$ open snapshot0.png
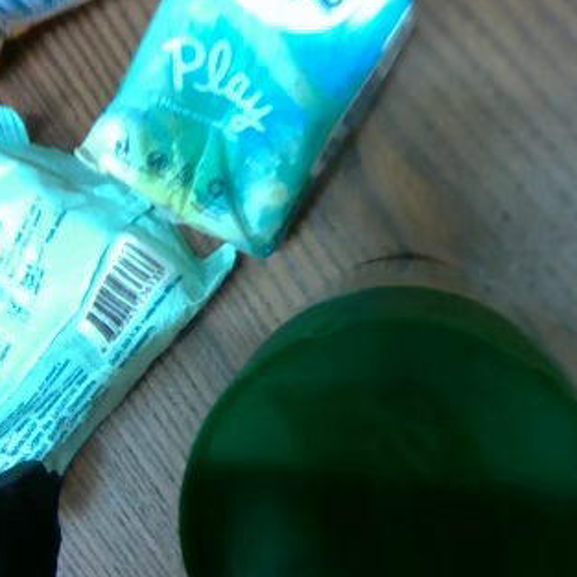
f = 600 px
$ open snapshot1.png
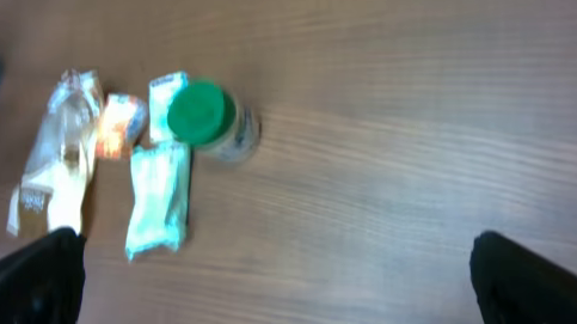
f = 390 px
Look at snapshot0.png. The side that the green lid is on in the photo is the right.
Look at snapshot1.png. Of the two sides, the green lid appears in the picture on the left.
